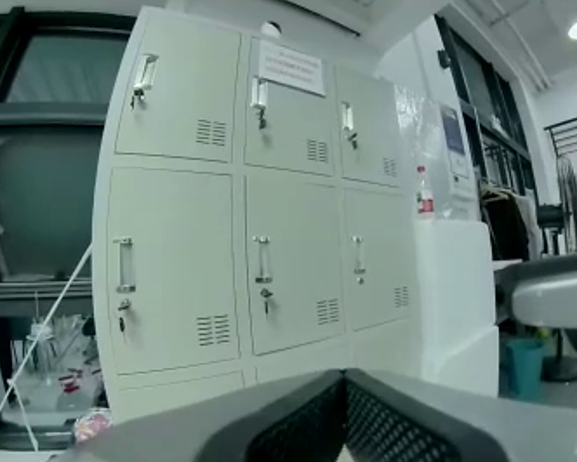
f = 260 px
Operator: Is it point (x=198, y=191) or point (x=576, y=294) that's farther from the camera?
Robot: point (x=198, y=191)
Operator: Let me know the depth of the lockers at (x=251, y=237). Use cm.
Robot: 61.0
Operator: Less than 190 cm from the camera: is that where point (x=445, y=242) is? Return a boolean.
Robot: True
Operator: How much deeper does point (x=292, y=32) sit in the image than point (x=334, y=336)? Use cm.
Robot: 65.1
